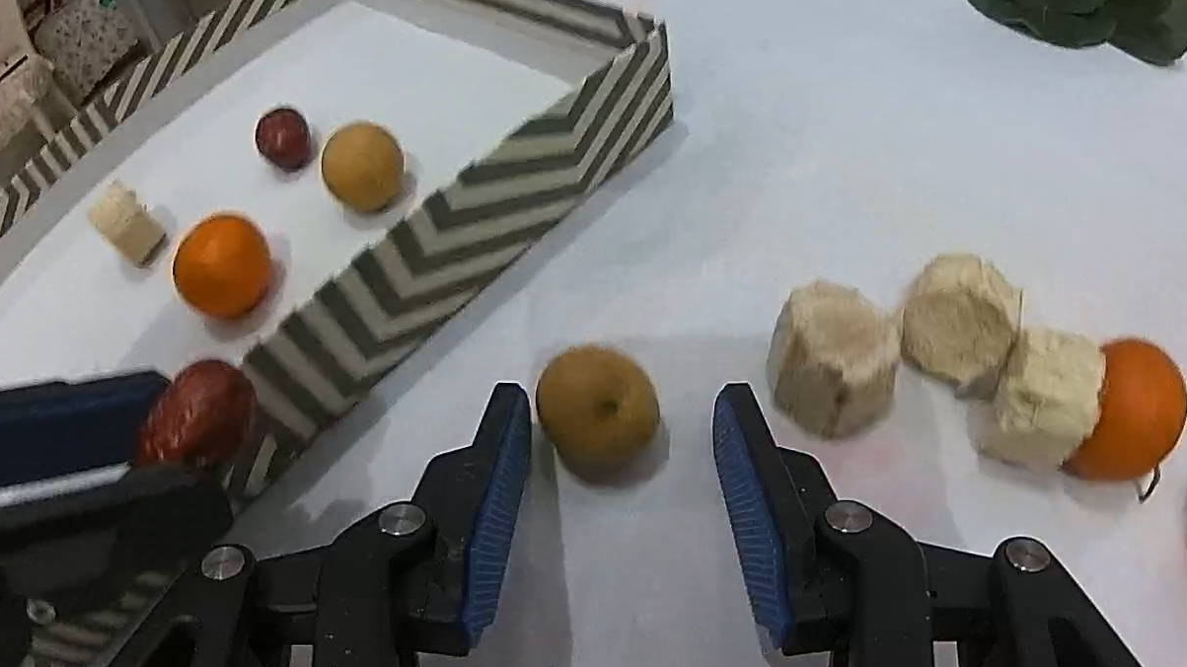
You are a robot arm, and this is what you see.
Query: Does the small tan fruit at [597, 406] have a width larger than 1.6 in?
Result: no
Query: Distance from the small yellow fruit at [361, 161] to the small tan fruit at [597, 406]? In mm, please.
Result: 103 mm or so.
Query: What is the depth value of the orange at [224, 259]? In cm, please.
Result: Looks like 14.4 cm.
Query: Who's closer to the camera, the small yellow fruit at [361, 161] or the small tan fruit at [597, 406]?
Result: The small tan fruit is nearer the lens.
